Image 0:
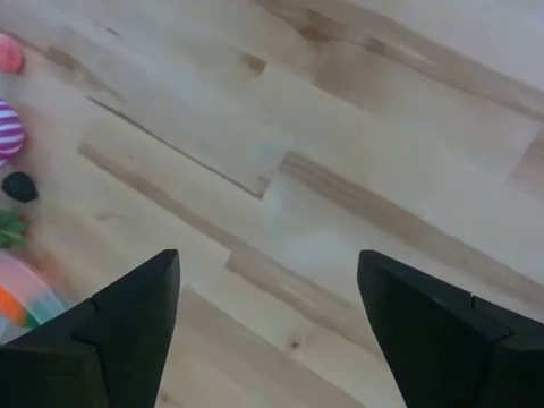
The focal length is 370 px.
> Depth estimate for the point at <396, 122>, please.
249 millimeters
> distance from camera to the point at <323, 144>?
258 millimeters
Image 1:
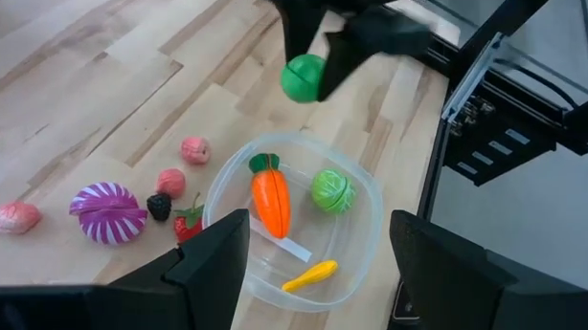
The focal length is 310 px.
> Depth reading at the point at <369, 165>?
418 millimeters
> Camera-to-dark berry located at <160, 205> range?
300 millimeters
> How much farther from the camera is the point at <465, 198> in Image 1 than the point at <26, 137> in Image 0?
1280 millimeters
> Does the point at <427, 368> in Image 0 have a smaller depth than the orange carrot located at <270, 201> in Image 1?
Yes
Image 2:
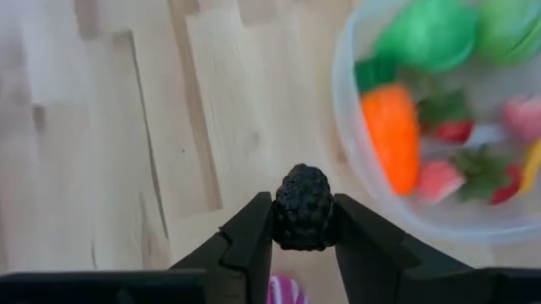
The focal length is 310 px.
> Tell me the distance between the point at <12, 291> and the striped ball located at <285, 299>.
162 millimeters
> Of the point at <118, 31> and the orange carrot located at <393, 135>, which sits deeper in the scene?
The point at <118, 31>
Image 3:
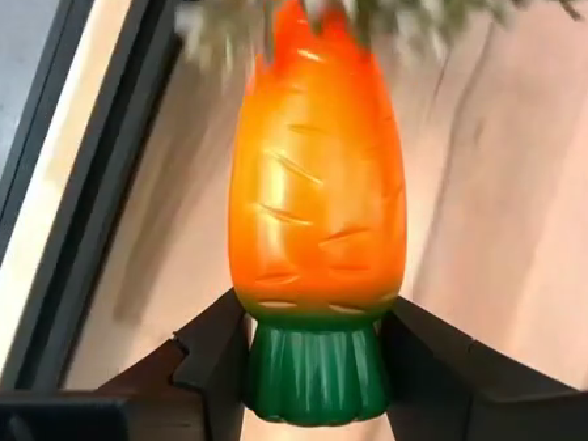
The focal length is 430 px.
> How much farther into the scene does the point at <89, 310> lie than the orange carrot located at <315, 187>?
105 millimeters
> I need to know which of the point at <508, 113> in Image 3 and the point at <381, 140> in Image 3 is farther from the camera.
The point at <508, 113> in Image 3
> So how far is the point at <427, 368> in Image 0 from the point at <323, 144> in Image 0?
195 millimeters
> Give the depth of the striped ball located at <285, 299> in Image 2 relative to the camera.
178 millimeters
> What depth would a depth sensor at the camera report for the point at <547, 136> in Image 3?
207 millimeters
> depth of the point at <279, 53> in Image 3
84 millimeters
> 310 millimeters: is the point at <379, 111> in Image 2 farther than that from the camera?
No
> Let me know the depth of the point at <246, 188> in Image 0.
270 millimeters
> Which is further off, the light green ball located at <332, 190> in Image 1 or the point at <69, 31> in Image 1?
The point at <69, 31> in Image 1
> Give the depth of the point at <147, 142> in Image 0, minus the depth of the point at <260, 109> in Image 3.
199 millimeters
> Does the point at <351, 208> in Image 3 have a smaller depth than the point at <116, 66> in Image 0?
Yes
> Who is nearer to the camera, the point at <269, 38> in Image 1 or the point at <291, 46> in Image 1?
The point at <291, 46> in Image 1
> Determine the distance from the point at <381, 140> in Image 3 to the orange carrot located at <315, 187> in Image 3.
16 millimeters
